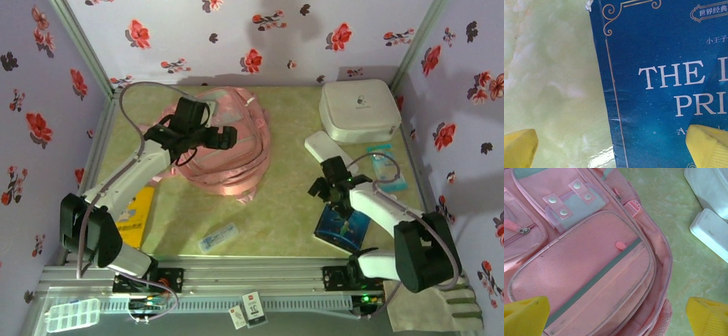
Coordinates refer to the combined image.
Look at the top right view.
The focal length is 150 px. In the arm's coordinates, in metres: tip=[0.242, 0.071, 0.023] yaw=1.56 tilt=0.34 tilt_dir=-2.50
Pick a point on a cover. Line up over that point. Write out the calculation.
Cover: at (666, 78)
Where the gripper would land: (613, 127)
Offset right in the picture ≈ 0.032 m
Offset up in the picture ≈ 0.034 m
Picture right, in the arm's axes = (cos(yaw), sin(yaw)) = (cos(1.56), sin(1.56)) = (0.011, 1.000)
Picture up, in the arm's axes = (-sin(yaw), cos(yaw)) = (-1.000, 0.011)
Move = offset right × picture right + offset up × picture up = 0.032 × (0.011, 1.000) + 0.034 × (-1.000, 0.011) = (-0.034, 0.032) m
Goal = tip + move = (0.242, 0.071) + (-0.034, 0.032) = (0.208, 0.103) m
Length of the move = √((-0.034)² + 0.032²) = 0.047 m
Already lined up (within 0.02 m)? 0.047 ≥ 0.02, so no
